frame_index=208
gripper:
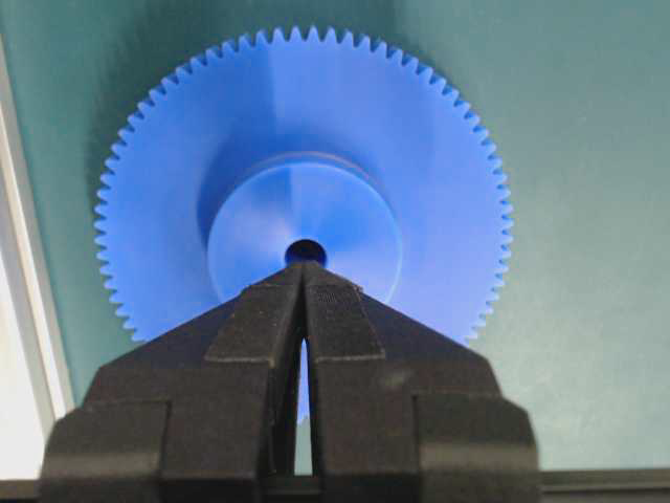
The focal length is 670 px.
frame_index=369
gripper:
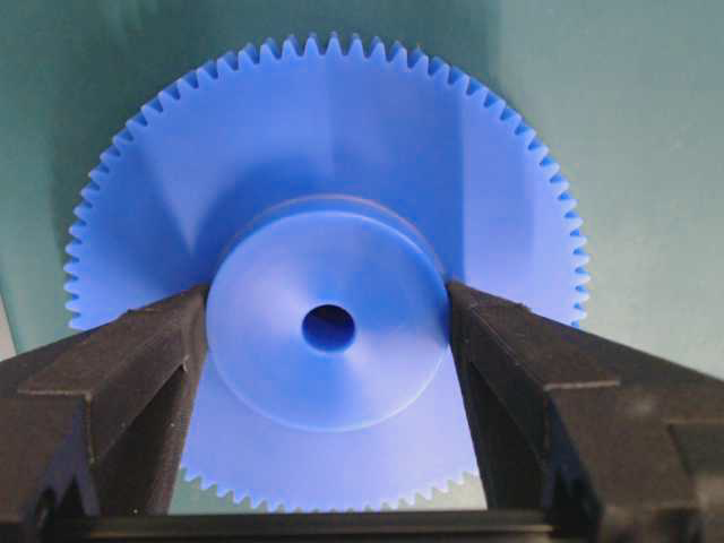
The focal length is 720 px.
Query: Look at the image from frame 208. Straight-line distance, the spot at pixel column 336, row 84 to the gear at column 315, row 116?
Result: About 1.1cm
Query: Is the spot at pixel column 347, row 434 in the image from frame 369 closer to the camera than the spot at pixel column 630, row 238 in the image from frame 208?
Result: Yes
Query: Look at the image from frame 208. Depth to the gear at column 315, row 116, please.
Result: About 19.7cm
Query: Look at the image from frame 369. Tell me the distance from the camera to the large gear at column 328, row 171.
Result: About 16.6cm
